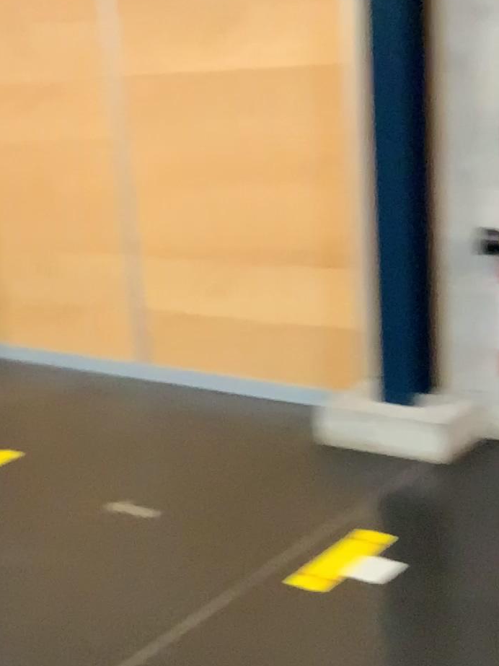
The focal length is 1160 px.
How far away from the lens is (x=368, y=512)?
355cm

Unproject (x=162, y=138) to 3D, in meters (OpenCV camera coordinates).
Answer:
(-0.36, -0.79, 4.73)

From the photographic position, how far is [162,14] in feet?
15.3

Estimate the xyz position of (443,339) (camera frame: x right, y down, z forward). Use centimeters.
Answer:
(67, 2, 402)

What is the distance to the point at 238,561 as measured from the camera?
328cm

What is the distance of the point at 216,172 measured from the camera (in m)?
4.62

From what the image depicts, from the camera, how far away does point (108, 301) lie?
196 inches

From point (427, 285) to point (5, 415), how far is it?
1802mm

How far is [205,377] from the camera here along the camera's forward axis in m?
4.80

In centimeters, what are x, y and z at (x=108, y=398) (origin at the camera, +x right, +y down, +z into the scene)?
(-59, 28, 484)

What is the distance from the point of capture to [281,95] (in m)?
4.42

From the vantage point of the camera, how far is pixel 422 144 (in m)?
4.16

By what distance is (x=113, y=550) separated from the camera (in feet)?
11.2
